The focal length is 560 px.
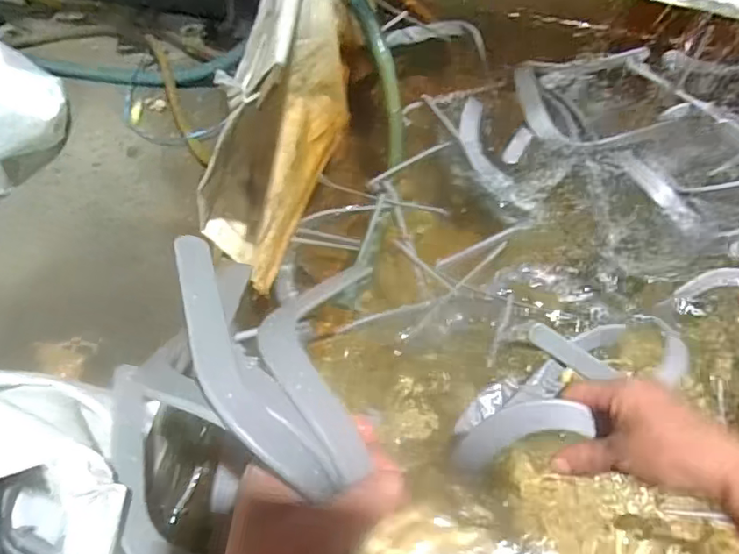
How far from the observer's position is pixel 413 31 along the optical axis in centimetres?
84.4

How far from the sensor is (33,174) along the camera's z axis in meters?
0.926

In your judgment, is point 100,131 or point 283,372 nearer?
point 283,372

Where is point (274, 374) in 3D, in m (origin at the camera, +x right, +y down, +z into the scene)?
(-0.052, 0.054, 0.307)

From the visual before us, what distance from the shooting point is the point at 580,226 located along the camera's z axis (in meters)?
0.679

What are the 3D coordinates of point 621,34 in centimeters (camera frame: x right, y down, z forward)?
(35.9, -34.6, 79.9)

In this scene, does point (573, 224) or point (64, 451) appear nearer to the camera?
point (64, 451)

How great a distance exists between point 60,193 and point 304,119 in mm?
496

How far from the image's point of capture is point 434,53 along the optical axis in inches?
37.63

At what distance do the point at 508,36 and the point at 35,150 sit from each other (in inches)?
30.59

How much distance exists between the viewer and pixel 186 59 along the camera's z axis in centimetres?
106.7

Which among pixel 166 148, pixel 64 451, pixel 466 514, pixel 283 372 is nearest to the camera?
pixel 283 372

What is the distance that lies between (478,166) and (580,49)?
26.7 centimetres

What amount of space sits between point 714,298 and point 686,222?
107 mm

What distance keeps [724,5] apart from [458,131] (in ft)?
1.351

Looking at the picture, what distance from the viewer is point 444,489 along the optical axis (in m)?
0.637

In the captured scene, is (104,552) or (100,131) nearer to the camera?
(104,552)

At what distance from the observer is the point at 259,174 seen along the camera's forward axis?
0.618 m

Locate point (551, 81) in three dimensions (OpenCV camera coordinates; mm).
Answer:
(256, -275, 786)

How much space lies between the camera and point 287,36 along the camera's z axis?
0.395 meters

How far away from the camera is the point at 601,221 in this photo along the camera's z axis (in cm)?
68.1

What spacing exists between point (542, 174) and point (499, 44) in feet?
1.025

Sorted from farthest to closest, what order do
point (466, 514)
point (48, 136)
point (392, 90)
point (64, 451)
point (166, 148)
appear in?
point (166, 148), point (48, 136), point (392, 90), point (466, 514), point (64, 451)
